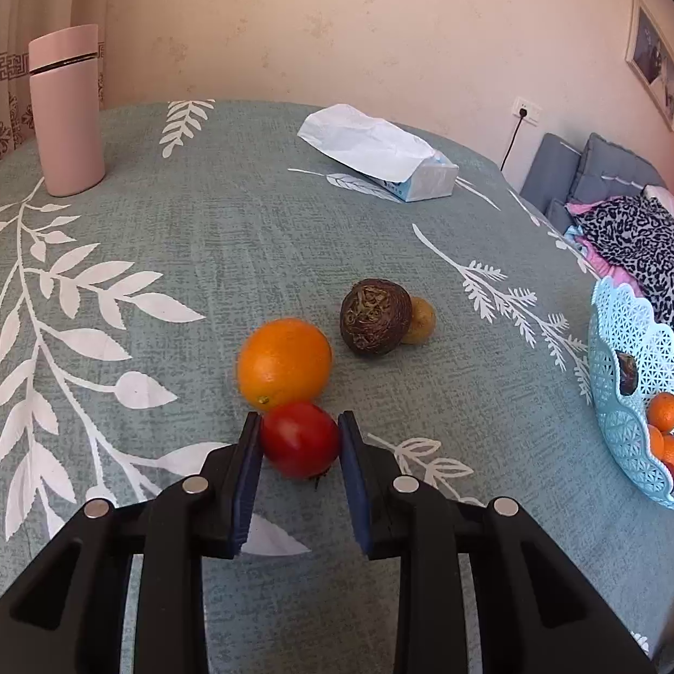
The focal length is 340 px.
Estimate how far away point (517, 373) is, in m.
0.181
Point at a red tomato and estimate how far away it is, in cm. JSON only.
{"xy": [300, 445], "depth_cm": 10.5}
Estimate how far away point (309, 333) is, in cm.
13.4
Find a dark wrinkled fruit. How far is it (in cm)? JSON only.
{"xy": [373, 316], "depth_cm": 15.5}
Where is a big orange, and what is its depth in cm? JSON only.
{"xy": [284, 362], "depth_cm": 12.5}
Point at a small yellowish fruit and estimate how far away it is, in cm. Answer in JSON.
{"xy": [422, 321], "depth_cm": 16.8}
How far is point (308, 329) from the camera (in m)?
0.136
